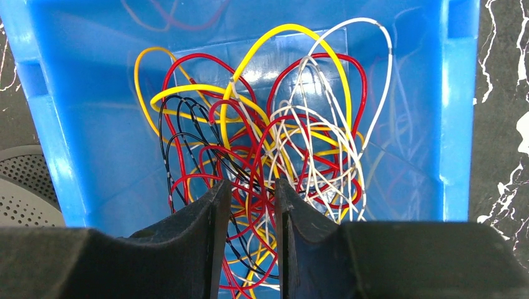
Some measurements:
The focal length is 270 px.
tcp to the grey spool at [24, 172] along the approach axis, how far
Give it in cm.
approximately 5.2cm
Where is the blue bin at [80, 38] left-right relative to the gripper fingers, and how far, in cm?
6.5cm left
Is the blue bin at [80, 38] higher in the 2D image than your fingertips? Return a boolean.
true
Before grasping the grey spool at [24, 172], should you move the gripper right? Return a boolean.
false
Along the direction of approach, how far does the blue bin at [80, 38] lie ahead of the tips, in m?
approximately 0.020m
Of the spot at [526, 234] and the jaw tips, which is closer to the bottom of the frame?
the spot at [526, 234]
